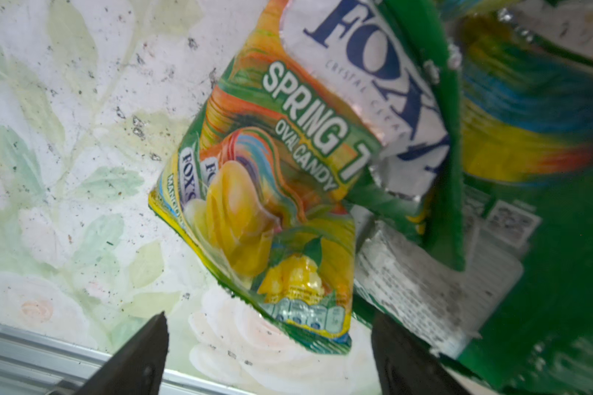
For alignment with the lemon packet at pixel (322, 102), how should the TCP move sideways and vertically in the tool frame (cm)? No need to be exact.
2 centimeters to the right / 7 centimeters up

Still short of the lemon packet after the jaws advance 5 centimeters straight ahead? (yes/no)
No

